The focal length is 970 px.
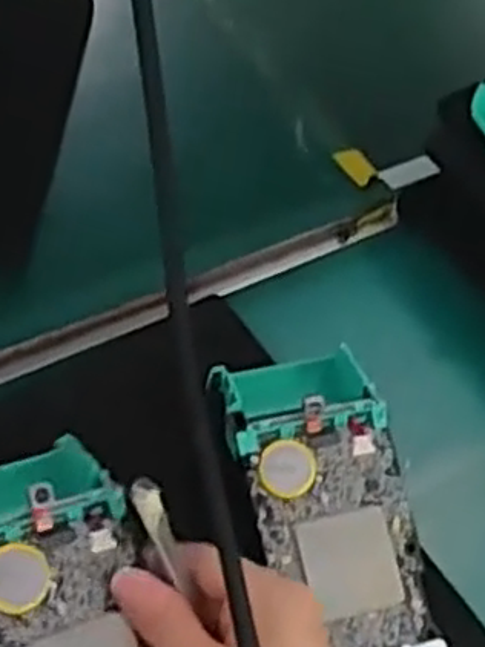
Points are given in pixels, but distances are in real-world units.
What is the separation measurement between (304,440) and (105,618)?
115 millimetres

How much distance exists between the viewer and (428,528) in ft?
1.66

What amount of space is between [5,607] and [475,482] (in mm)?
261

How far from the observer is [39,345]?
494 mm

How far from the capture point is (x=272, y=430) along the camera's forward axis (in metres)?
0.42

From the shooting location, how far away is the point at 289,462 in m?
0.42

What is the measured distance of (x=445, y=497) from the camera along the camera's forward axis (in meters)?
0.51

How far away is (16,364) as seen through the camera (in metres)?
0.49

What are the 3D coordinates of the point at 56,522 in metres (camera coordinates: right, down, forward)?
(-0.070, 0.074, 0.366)

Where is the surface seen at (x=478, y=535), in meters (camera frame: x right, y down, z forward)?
(0.120, 0.108, 0.497)

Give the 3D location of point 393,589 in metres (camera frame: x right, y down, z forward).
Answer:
(0.064, 0.112, 0.412)

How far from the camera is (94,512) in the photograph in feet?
1.23

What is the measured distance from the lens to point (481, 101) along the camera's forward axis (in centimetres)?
49.5

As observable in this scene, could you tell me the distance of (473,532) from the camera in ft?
1.64

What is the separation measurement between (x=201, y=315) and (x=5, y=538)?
0.20 metres
